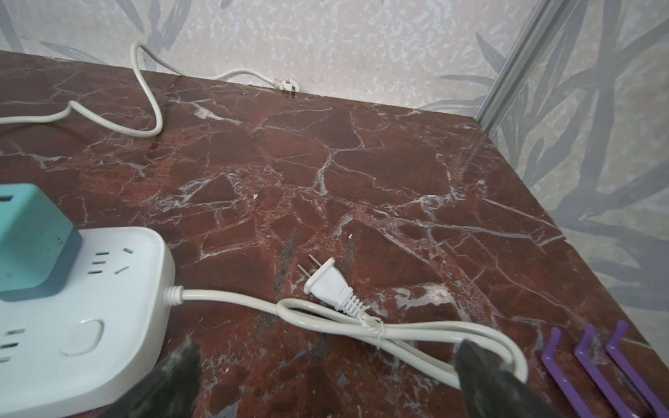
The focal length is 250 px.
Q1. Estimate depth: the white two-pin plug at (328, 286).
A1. 190 millimeters.

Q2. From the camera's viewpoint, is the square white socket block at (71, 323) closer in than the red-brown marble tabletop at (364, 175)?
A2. Yes.

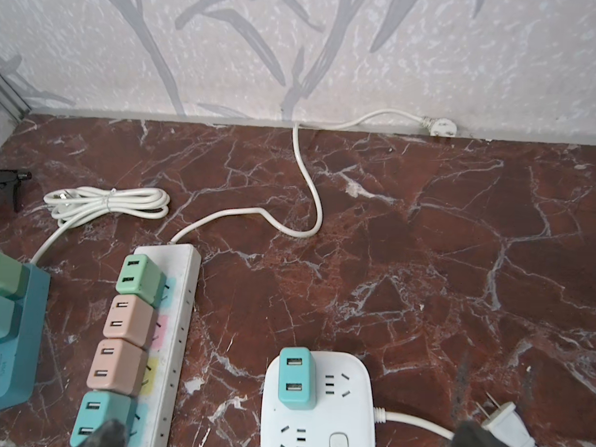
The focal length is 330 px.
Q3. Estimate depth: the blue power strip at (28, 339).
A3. 368 millimeters.

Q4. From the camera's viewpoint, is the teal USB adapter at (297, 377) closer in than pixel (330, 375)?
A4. Yes.

